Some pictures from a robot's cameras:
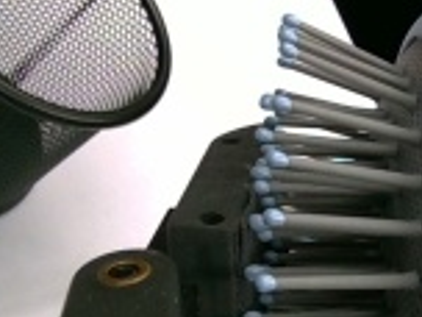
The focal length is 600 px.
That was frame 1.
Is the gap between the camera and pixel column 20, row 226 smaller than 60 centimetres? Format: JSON {"estimate": true}
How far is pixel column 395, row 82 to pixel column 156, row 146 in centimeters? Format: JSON {"estimate_cm": 26.6}
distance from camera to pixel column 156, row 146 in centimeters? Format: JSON {"estimate_cm": 35.6}
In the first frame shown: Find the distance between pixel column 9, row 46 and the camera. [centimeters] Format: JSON {"estimate_cm": 28.2}
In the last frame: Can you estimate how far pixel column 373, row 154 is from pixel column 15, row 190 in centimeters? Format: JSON {"estimate_cm": 19.5}
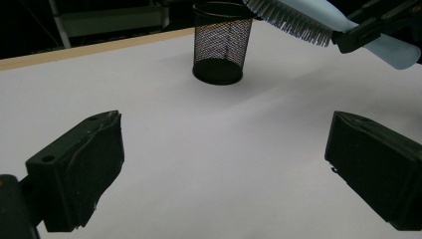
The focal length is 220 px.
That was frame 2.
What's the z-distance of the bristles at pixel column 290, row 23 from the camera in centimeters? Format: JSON {"estimate_cm": 22.5}
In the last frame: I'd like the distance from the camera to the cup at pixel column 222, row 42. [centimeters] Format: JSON {"estimate_cm": 29.0}
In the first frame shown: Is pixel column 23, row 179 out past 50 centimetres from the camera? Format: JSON {"estimate": false}
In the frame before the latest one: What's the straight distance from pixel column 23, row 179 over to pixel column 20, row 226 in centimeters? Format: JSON {"estimate_cm": 4.2}
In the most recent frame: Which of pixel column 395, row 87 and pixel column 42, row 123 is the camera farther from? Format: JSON {"estimate": "pixel column 395, row 87"}
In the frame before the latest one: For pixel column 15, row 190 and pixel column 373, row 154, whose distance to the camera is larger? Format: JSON {"estimate": "pixel column 15, row 190"}
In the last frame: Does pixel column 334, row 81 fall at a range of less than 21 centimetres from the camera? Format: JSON {"estimate": false}
